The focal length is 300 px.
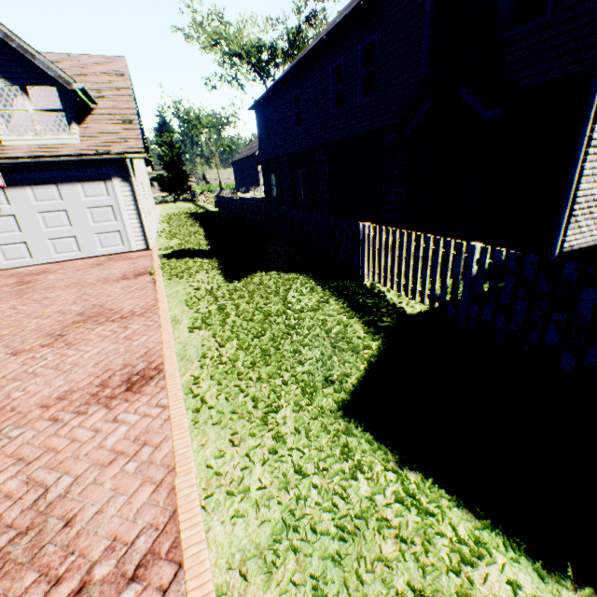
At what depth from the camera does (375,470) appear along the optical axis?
3027 millimetres

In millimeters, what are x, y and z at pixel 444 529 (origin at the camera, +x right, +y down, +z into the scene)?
(1247, 1973, 2551)

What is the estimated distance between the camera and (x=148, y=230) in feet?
38.8

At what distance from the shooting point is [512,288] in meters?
3.84

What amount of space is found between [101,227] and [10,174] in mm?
2825

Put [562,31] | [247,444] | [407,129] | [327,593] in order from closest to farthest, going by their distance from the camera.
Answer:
[327,593] < [247,444] < [562,31] < [407,129]

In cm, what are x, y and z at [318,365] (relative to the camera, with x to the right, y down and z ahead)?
(30, 99, 445)

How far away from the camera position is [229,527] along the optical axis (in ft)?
8.62

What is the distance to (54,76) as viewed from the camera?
30.2 ft

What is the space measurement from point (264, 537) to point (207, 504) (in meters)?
0.64

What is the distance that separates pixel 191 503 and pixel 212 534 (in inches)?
12.4

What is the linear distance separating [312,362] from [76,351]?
413cm

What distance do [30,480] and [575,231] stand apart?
9.06 m

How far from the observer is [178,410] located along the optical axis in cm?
373

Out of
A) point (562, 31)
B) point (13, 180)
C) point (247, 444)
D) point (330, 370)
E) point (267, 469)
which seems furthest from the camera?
point (13, 180)

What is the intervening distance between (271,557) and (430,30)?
10860 mm

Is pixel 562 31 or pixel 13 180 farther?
pixel 13 180

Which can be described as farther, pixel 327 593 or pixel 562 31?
pixel 562 31

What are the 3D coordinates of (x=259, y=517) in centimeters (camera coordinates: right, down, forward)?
(-35, 197, 268)

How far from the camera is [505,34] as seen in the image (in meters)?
5.89

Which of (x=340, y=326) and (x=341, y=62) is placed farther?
(x=341, y=62)

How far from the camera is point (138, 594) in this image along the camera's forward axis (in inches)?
86.8

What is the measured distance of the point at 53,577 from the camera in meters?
2.31
